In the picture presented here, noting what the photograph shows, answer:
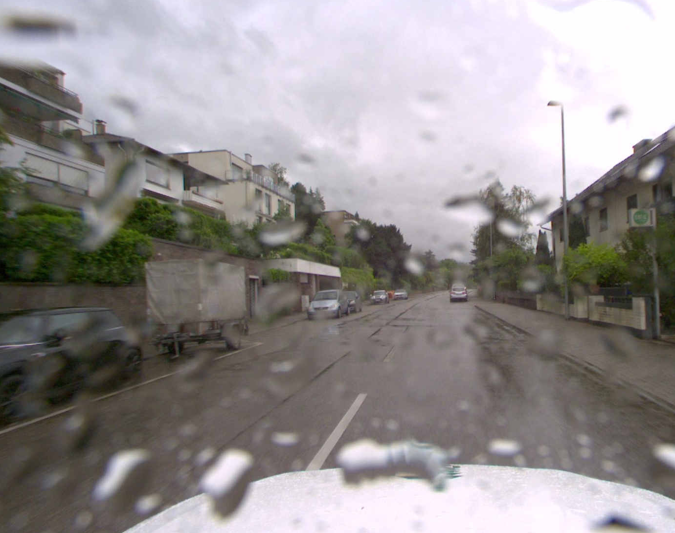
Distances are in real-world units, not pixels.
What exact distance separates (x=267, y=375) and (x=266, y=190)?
53468mm

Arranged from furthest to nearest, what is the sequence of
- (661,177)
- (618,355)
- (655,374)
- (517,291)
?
(517,291) → (661,177) → (618,355) → (655,374)

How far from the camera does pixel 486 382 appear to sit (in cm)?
708

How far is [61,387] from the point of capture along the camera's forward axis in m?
7.49

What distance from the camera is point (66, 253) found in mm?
13298

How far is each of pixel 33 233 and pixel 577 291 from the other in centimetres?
1700

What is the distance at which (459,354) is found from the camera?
10.3 metres

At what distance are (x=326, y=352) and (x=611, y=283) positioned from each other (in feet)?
41.2

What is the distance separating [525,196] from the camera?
190 ft

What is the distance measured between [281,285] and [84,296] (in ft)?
55.0

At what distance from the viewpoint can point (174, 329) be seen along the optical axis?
40.0ft

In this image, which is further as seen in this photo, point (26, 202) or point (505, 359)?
point (26, 202)

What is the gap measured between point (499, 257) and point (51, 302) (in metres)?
43.0

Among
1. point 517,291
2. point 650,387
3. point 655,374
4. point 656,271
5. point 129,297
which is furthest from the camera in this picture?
point 517,291

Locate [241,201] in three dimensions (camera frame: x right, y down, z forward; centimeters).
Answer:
(-1018, -716, 5629)

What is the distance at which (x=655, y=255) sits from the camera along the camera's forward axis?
37.7ft

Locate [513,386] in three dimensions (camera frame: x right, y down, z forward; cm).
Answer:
(267, 179, 676)

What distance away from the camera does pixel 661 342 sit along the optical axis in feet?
33.7

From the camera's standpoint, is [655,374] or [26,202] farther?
[26,202]

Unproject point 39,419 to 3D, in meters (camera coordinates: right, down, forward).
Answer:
(-3.68, 1.94, 6.68)

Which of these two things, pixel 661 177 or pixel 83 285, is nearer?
pixel 83 285

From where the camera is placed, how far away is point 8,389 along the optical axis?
6.71 m

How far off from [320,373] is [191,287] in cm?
497
